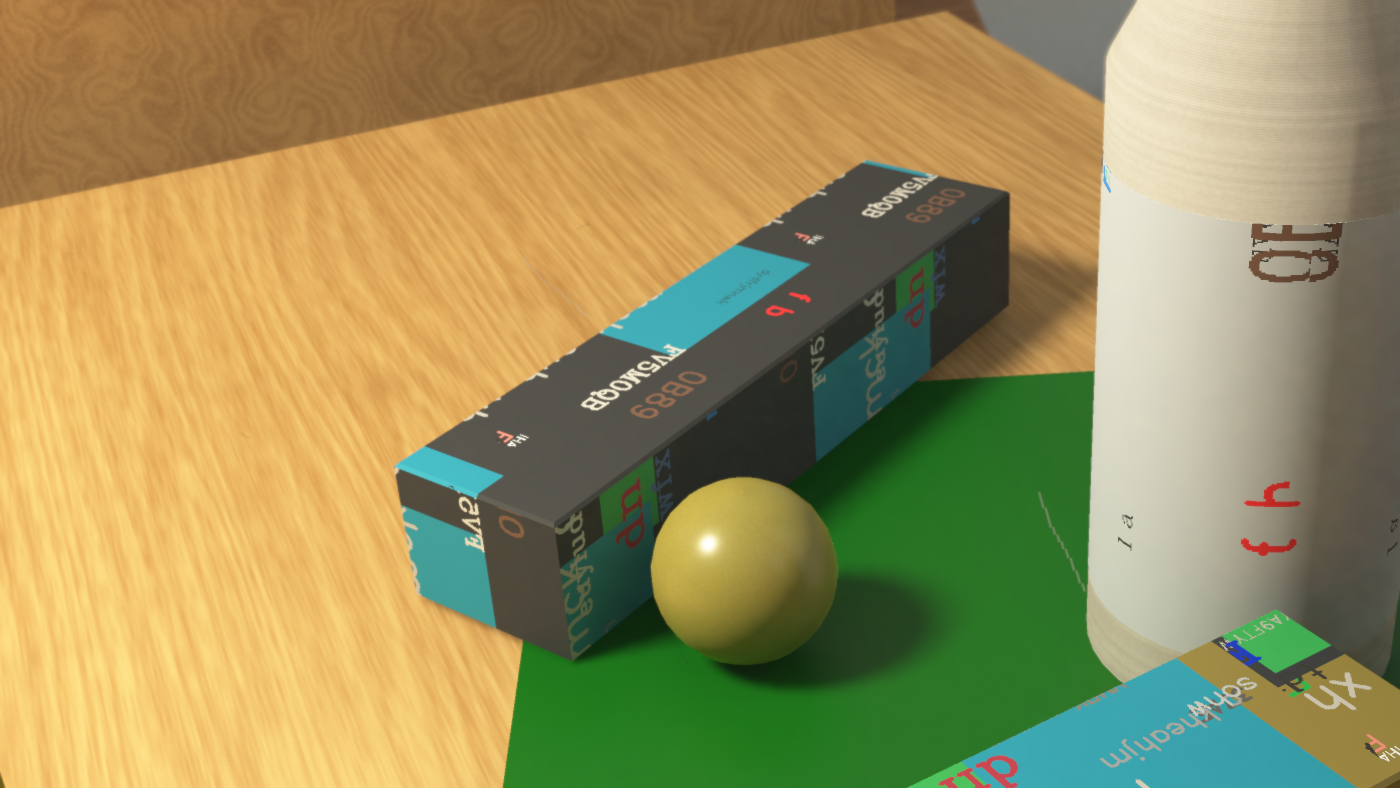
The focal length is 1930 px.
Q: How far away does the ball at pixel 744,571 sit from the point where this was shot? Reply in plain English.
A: About 15.5 in.
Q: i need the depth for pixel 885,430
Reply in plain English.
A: About 19.6 in from the camera.
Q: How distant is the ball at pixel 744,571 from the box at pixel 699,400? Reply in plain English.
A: Approximately 2.5 in.
